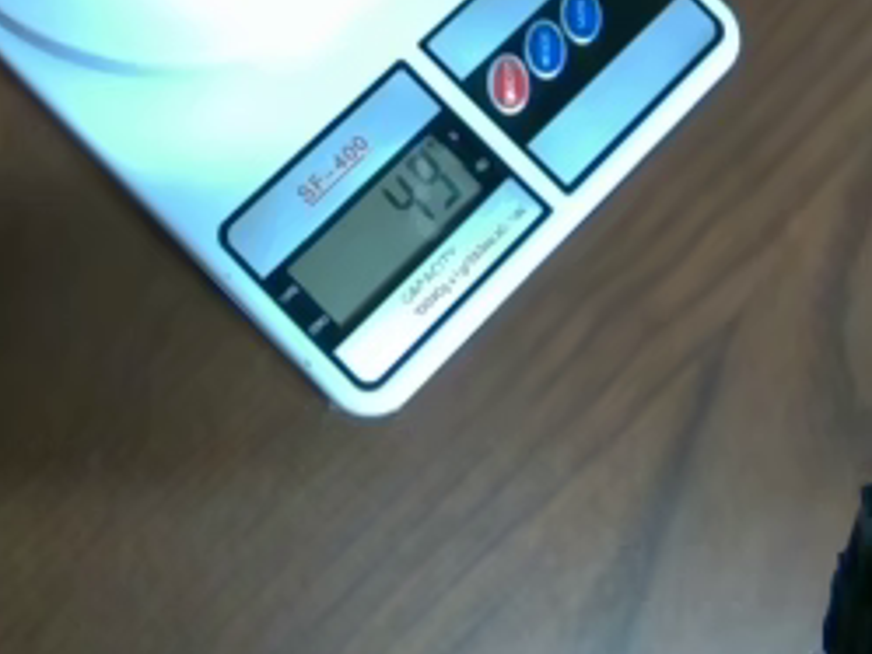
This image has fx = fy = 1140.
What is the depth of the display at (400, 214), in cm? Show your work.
Real span ≈ 5.1 cm
Endpoints: (315, 300), (456, 159)
Apparent span = √((456 − 315)² + (300 − 159)²) = 199 px
Distance from the camera = focal length × real span ÷ apparent span = 1140 × 5.1 ÷ 199 = 29.2 cm
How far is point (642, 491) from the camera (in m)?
0.28
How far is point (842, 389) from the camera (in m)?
0.29
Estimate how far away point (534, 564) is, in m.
0.28
